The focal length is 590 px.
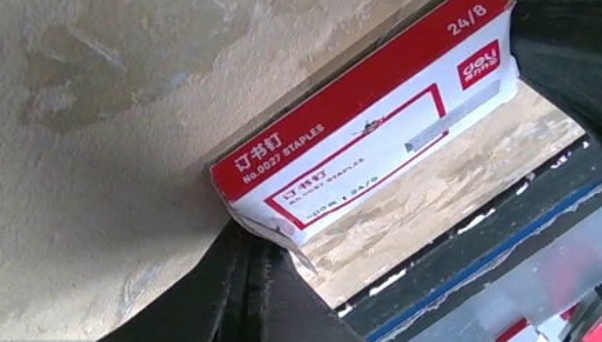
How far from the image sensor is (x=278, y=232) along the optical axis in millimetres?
131

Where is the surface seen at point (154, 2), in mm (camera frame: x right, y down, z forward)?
(-21, -24, 84)

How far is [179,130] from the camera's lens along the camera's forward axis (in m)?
0.109

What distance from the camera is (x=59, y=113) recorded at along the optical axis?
0.091 metres

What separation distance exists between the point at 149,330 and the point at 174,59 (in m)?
0.042

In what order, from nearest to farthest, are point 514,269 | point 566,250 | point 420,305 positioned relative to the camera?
point 420,305
point 514,269
point 566,250

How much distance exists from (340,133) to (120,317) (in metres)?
0.080

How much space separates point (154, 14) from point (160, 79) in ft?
0.045

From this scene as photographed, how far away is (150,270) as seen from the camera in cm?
14.4

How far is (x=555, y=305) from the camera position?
2.037 feet

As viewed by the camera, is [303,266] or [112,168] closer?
[112,168]

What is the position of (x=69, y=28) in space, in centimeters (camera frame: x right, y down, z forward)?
(-3.2, -2.0, 8.0)

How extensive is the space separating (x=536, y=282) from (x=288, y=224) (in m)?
0.351

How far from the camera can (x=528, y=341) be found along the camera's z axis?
552 mm

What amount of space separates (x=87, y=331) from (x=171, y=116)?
76mm

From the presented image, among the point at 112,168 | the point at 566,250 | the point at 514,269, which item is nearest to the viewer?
the point at 112,168

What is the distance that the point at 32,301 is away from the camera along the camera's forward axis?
12.8cm

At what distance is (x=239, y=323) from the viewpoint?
0.280ft

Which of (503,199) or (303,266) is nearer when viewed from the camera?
(303,266)

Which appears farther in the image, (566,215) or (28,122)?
(566,215)

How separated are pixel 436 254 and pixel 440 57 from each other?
0.158m

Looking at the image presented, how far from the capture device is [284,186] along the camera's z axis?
125 millimetres

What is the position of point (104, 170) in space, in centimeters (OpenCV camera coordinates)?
(-3.6, 0.0, 10.6)
